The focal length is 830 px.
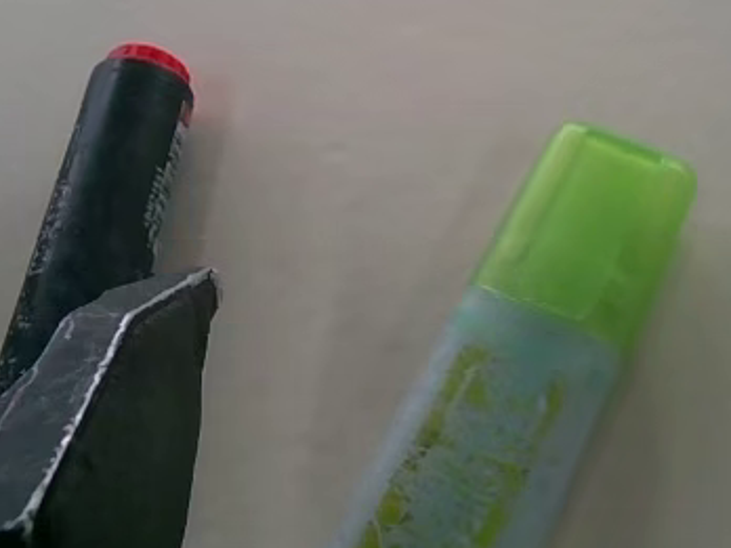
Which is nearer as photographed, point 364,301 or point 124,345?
point 124,345

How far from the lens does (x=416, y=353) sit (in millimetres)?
129

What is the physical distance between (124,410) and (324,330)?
6.2 cm

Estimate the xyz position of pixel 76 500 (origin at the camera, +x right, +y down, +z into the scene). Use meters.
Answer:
(-0.021, 0.017, 0.064)

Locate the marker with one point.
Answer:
(103, 206)

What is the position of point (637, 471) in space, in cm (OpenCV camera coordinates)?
(3.8, 2.8, 11.6)

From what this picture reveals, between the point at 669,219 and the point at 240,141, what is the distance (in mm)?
75

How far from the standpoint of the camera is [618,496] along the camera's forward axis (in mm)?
115

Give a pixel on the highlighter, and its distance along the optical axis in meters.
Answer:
[492,435], 0.115 meters

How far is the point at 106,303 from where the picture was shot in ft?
0.272

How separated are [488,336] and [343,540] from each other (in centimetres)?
3.4

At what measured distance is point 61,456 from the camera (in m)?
0.064

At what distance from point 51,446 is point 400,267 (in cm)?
7.8

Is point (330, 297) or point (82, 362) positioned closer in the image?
point (82, 362)

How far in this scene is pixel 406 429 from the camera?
0.393 feet

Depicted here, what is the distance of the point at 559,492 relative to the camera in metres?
0.115

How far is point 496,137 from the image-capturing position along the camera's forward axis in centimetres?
14.3

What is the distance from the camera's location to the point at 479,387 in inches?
4.63
